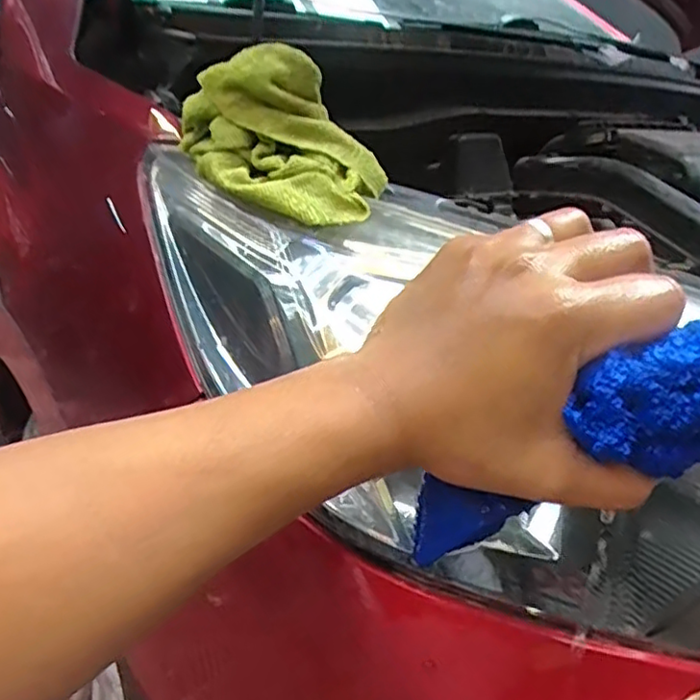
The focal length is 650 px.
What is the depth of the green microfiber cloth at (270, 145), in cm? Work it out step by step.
Edge pixels: (244, 48), (355, 222)
Real span ≈ 12.2 cm
Apparent span = √((355 − 244)² + (222 − 48)²) = 206 px
Distance from the camera = focal length × real span ÷ apparent span = 650 × 12.2 ÷ 206 = 38.5 cm
